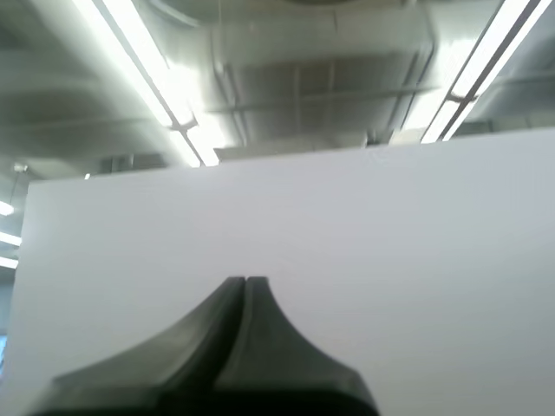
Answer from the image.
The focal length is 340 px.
<question>Find the distance between the point at (x=350, y=237) and the camera.
[1] 560 millimeters
[2] 1066 millimeters</question>
<answer>1</answer>
<question>Measure the straight-line distance from the point at (x=469, y=124) to the point at (x=538, y=365).
[1] 6408 millimeters
[2] 3578 millimeters</question>
<answer>2</answer>
<question>how about the point at (x=95, y=254), is it farther than 500 millimeters from the camera
[1] No
[2] Yes</question>
<answer>2</answer>
<question>What distance is the point at (x=310, y=242) from the camera at?
[1] 880 millimeters
[2] 563 millimeters</question>
<answer>2</answer>
<question>Give me the direct distance from the point at (x=95, y=254) to the point at (x=492, y=393).
[1] 661 millimeters
[2] 381 millimeters</question>
<answer>1</answer>
<question>Estimate how far from the lens the point at (x=538, y=365) is.
[1] 236 millimeters
[2] 475 millimeters</question>
<answer>2</answer>
<question>I'd like to know which is nearer the camera: the point at (x=477, y=155) or the point at (x=492, y=393).
[1] the point at (x=492, y=393)
[2] the point at (x=477, y=155)</question>
<answer>1</answer>
<question>Check whether the distance from the camera to the point at (x=469, y=124) exceeds 6900 millimeters.
[1] Yes
[2] No</question>
<answer>2</answer>
